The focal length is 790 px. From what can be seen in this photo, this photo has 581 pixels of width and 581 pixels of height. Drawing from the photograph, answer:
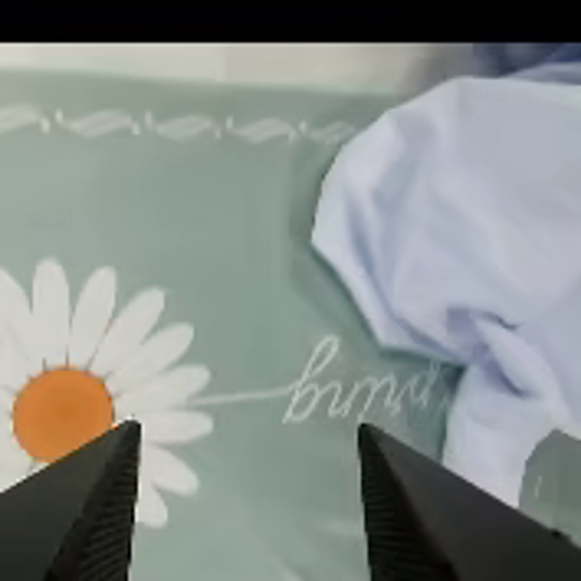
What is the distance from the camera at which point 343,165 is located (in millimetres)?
346

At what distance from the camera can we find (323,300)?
0.339 m

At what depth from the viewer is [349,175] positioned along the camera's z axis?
1.138ft

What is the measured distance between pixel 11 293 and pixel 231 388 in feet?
0.307

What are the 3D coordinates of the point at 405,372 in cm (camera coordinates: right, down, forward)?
(5.2, 3.7, 35.8)

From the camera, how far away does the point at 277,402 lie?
328 mm

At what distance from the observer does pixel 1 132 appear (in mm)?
280

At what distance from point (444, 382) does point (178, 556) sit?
0.146 m

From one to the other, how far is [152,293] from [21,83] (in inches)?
3.52

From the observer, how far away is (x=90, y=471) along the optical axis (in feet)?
0.315

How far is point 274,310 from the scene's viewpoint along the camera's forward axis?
328 mm

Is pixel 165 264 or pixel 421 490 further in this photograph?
pixel 165 264

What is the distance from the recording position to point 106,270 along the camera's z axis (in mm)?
295

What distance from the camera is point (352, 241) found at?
346 mm

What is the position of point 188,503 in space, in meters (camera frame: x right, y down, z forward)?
(-0.040, 0.085, 0.309)

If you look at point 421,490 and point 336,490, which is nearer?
point 421,490

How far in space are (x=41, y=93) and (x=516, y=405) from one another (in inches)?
10.02

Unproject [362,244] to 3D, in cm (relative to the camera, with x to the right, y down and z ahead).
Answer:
(3.2, -2.0, 34.9)

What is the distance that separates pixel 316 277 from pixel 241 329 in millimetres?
42

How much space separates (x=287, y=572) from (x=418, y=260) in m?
0.149

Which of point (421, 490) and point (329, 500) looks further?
point (329, 500)
